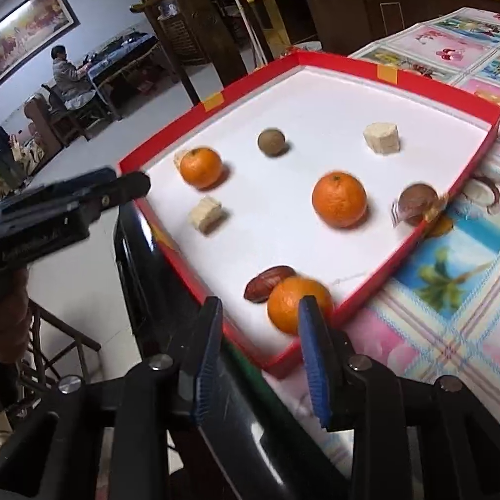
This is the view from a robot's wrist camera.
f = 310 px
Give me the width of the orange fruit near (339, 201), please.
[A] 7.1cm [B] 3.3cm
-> B
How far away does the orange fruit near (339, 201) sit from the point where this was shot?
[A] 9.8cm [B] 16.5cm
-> B
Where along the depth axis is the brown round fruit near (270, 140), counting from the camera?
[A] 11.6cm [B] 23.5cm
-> B
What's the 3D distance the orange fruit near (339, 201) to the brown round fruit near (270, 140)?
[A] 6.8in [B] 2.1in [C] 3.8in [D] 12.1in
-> C
